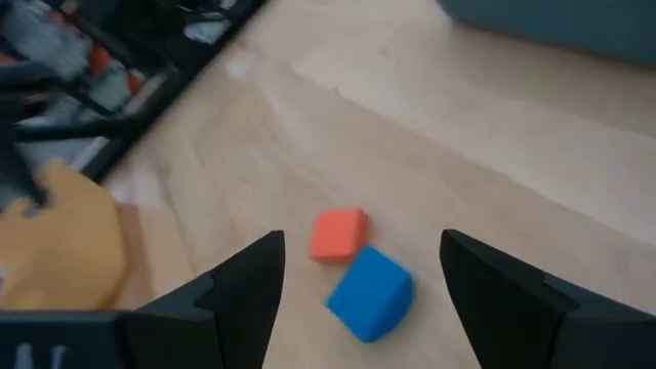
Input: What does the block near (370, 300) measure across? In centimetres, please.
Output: approximately 3.3 cm
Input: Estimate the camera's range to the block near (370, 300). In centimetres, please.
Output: approximately 15.5 cm
